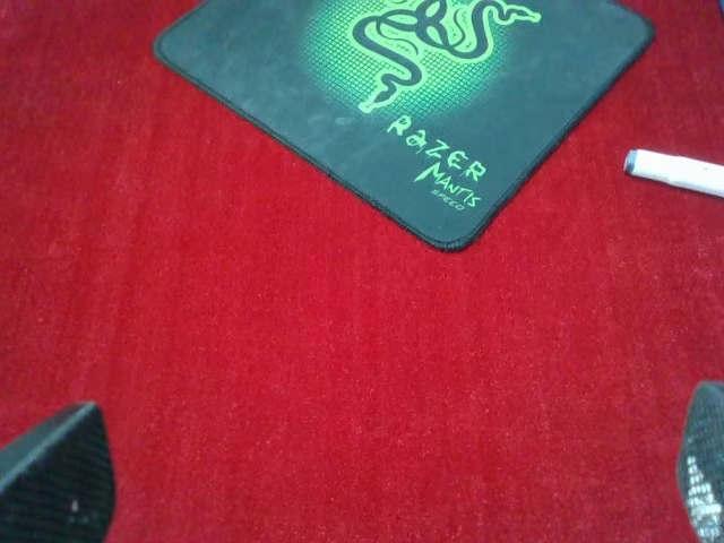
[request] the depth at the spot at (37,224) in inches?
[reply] 16.7 inches.
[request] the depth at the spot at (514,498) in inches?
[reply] 13.9 inches.
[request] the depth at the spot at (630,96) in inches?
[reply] 18.5 inches.
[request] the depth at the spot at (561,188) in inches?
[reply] 17.2 inches.
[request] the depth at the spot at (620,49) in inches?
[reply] 19.1 inches.
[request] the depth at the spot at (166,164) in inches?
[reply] 17.5 inches.
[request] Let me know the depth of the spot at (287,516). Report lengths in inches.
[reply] 13.7 inches.
